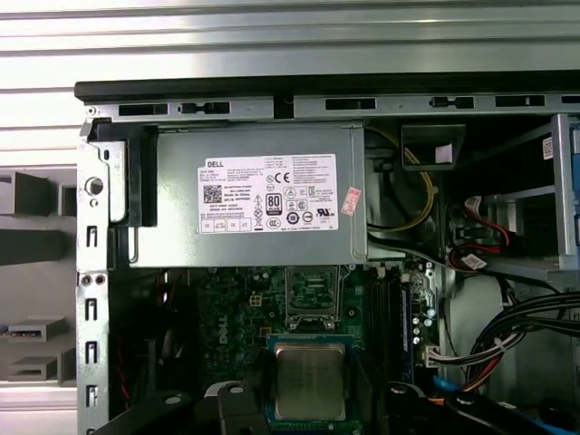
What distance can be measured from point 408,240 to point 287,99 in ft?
0.69

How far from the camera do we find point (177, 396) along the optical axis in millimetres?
103

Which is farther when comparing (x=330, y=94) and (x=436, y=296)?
(x=436, y=296)

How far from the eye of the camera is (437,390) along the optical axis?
30.8 cm

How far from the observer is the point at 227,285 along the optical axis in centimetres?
34.0

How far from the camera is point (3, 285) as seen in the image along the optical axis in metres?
0.35

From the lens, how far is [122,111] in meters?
0.19

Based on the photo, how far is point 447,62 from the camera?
36.3 cm

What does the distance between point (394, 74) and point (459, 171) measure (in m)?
0.17

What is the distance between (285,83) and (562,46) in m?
0.35

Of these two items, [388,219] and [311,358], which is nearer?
[311,358]

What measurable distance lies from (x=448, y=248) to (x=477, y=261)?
0.08 metres

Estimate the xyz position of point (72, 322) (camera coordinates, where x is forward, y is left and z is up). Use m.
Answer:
(0.350, 0.216, -0.099)

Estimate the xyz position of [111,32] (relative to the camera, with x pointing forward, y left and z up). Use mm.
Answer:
(369, 187, 198)

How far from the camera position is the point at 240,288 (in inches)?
13.38

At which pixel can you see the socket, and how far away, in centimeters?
(313, 295), 33.8 centimeters

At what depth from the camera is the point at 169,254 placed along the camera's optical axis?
7.86 inches

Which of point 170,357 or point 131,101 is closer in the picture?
point 131,101

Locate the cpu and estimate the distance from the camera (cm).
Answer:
(311,380), 14.8 cm
